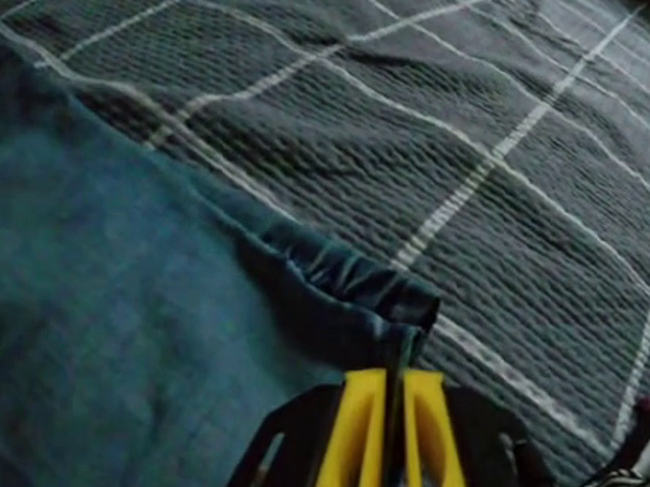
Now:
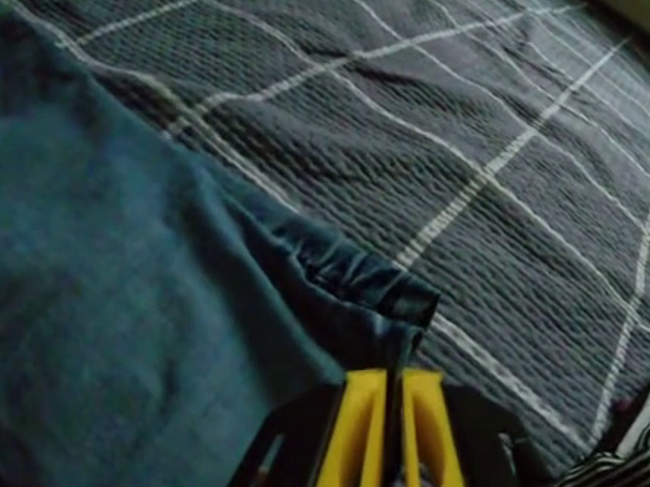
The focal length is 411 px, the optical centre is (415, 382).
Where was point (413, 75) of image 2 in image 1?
[412, 56]
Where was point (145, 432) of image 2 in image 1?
[137, 460]
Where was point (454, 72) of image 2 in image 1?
[457, 49]
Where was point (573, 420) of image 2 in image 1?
[591, 423]
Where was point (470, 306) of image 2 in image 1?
[478, 304]
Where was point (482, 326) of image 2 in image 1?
[491, 326]
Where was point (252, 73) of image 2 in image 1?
[238, 70]
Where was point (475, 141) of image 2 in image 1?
[481, 121]
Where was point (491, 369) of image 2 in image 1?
[501, 373]
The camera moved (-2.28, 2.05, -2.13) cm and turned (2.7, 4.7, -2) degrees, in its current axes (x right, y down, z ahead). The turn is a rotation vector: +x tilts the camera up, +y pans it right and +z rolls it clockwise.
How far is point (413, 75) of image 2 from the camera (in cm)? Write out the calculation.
In image 1: (412, 56)
Lens distortion: too large to triangulate
Depth by eye ≈ 47.5 cm
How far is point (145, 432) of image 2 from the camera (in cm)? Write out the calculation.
In image 1: (137, 460)
Lens distortion: too large to triangulate
Depth by eye ≈ 21.8 cm
